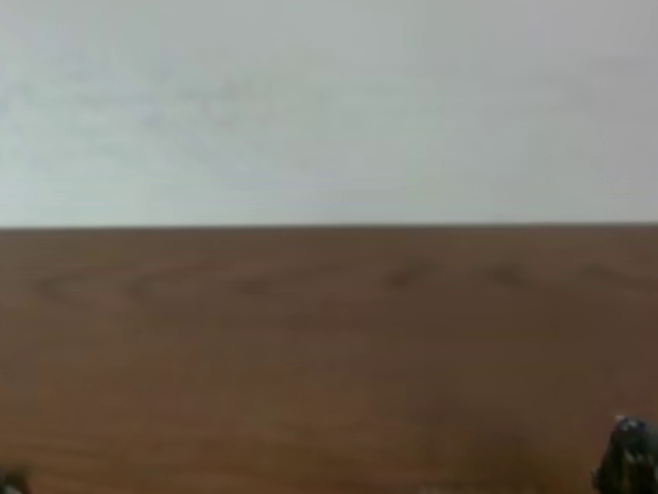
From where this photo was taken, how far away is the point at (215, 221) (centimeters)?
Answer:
About 64 centimeters from the camera.
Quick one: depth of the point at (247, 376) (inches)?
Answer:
That's 18 inches.
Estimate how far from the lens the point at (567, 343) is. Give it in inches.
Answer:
It's 19 inches away.
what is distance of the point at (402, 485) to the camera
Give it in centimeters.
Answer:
Looks like 38 centimeters.
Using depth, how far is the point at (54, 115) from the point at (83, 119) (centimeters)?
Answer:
My estimate is 3 centimeters.
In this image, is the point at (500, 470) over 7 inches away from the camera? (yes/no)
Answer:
yes
